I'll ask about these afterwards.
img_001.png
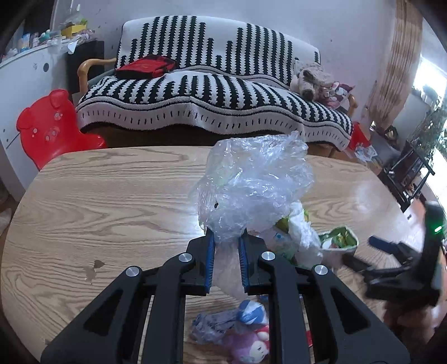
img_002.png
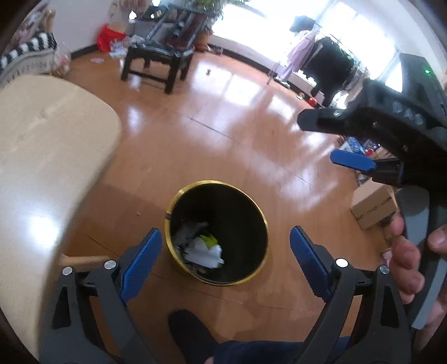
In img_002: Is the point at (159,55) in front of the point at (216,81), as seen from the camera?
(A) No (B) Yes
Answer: (B)
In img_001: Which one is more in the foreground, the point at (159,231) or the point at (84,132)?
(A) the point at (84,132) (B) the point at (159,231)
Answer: (B)
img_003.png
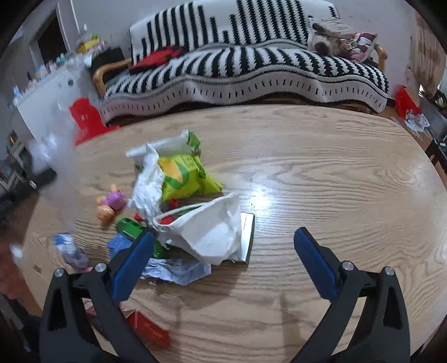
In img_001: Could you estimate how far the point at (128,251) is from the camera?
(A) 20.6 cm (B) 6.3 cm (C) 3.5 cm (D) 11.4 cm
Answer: (A)
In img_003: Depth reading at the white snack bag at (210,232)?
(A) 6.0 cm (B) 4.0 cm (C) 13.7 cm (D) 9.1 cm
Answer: (C)
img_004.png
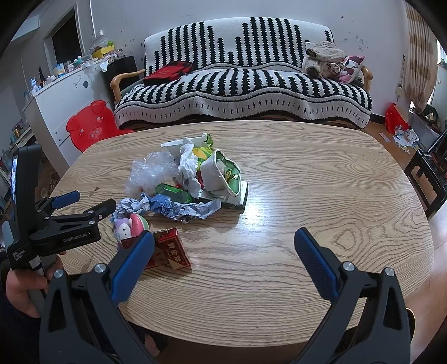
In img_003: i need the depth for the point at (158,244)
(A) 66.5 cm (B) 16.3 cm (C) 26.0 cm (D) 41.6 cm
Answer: (B)
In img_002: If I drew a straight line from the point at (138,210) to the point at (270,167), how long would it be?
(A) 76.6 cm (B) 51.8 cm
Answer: (A)
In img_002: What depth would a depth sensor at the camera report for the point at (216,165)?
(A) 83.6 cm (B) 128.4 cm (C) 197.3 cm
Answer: (A)
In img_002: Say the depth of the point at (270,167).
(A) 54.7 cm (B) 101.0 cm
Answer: (B)
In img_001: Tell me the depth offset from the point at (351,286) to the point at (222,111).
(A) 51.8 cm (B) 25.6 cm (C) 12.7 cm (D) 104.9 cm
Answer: (A)
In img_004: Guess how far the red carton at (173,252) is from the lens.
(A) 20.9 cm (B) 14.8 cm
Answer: (A)
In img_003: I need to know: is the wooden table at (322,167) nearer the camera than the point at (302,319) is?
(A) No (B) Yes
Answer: (A)
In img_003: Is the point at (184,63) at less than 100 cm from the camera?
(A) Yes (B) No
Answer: (A)
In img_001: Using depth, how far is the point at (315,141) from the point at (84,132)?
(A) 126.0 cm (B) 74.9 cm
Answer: (A)
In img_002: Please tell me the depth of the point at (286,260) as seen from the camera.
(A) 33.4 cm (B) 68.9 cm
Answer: (B)
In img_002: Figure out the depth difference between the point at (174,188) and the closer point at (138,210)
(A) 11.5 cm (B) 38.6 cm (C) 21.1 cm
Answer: (A)
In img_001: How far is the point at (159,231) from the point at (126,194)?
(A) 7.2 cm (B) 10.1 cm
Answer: (B)
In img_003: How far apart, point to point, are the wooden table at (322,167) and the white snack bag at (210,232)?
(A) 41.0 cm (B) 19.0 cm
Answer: (B)
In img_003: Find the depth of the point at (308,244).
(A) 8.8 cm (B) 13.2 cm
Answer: (A)
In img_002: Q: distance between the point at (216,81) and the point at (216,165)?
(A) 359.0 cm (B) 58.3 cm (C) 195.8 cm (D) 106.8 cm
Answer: (D)
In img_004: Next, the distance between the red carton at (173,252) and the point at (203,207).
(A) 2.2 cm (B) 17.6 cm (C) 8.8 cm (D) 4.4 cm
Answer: (C)
